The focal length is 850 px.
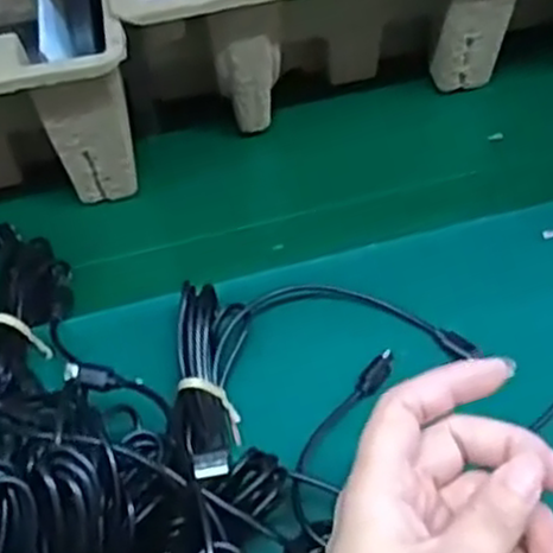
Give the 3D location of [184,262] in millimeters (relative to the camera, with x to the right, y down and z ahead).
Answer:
(-57, -9, 529)

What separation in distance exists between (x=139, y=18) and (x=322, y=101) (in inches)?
6.08

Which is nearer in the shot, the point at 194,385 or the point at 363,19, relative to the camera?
the point at 194,385

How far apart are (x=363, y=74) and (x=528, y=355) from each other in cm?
20.1

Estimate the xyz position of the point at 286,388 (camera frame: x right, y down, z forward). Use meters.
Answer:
(0.005, 0.053, 0.400)

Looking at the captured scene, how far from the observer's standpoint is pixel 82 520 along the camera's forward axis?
0.874 feet

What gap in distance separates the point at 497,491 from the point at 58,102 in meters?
0.271

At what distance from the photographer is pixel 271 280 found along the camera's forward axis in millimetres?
426

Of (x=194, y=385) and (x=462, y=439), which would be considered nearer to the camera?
(x=462, y=439)

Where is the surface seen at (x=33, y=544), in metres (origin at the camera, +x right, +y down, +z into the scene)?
(-0.077, 0.085, 0.274)

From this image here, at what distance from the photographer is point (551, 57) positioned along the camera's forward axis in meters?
0.526

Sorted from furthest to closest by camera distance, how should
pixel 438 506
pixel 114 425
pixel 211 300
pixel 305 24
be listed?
pixel 305 24, pixel 211 300, pixel 114 425, pixel 438 506

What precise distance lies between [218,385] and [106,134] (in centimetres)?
14.4

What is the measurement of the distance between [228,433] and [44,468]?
12.6 cm

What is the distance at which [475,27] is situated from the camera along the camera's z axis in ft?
1.545

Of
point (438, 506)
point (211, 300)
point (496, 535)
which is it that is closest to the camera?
point (496, 535)

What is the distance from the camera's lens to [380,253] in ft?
1.435

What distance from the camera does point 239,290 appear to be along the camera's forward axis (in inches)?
16.57

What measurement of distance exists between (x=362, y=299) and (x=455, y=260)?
6.1 centimetres

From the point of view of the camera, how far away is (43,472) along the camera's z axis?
26.9 cm

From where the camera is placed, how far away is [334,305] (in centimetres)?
41.5

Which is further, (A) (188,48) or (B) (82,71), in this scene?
(A) (188,48)

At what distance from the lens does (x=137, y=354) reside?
418 mm
